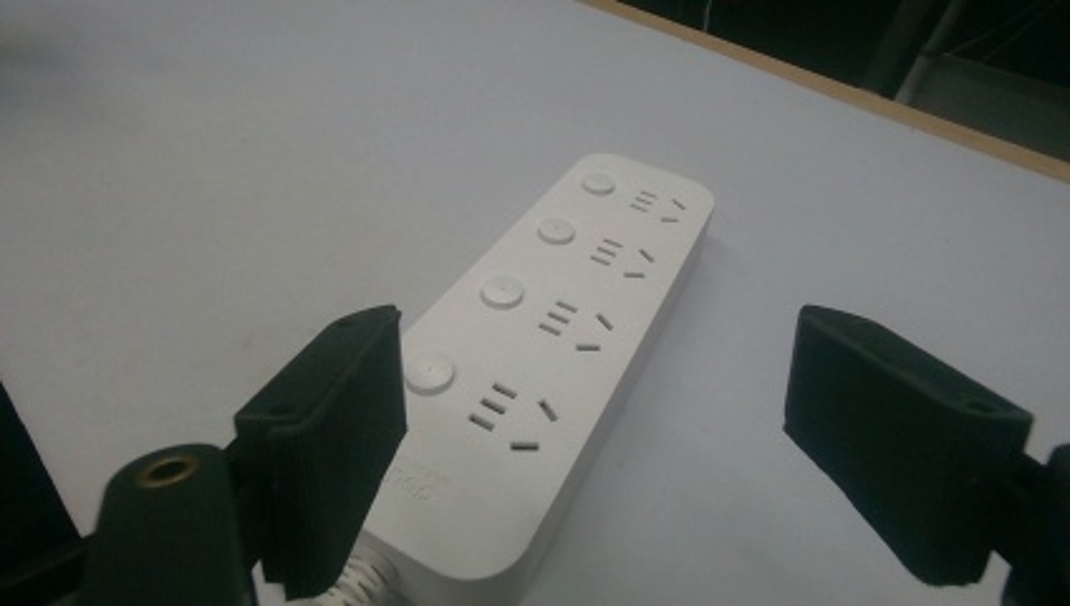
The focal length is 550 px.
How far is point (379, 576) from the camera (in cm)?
13.5
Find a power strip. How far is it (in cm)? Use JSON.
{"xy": [526, 347], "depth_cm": 17.5}
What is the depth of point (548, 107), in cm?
37.1
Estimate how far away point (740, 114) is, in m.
0.393
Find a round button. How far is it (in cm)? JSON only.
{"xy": [430, 369], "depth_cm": 16.2}
